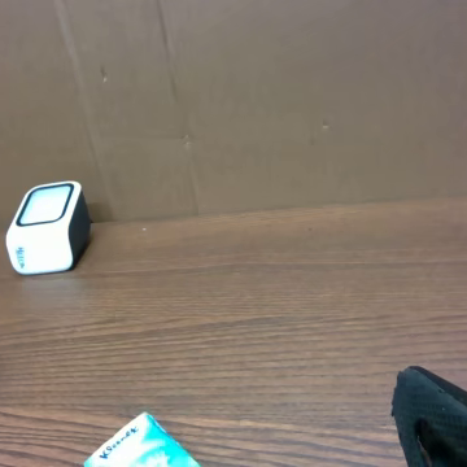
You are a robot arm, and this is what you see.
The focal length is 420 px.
TCP delta to the teal packet - 3.4 centimeters to the left, 16.2 centimeters down, 11.2 centimeters forward
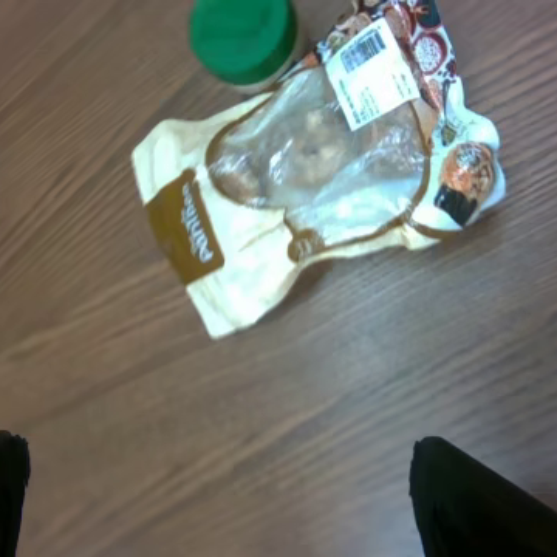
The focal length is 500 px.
TCP delta to the white label - 7.6 centimeters to the right, 5.9 centimeters up, 22.8 centimeters forward
